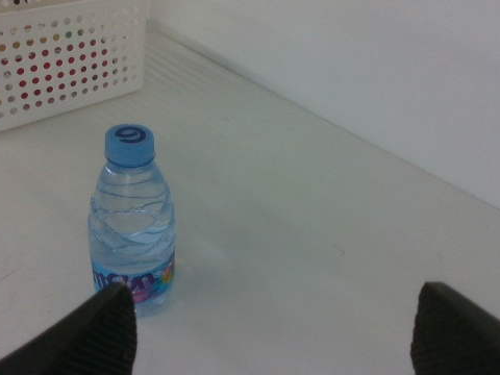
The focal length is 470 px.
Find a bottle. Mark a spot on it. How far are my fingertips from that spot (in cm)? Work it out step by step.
Where the fingertips would meet: pixel (278, 312), depth ≈ 11.9 cm
Bottle: pixel (133, 221), depth ≈ 31.9 cm
Forward = object depth - fingertip depth = 31.9 - 11.9 = 20.0 cm
Right of the fingertips ≈ -8.7 cm
Down from the fingertips ≈ -0.9 cm
Distance = √(forward² + right² + down²) = √(20.0² + (-8.7)² + (-0.9)²) = 21.8 cm
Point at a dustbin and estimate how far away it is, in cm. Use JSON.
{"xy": [45, 57], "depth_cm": 55.3}
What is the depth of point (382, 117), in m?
0.639
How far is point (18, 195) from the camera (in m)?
0.498
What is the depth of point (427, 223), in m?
0.548
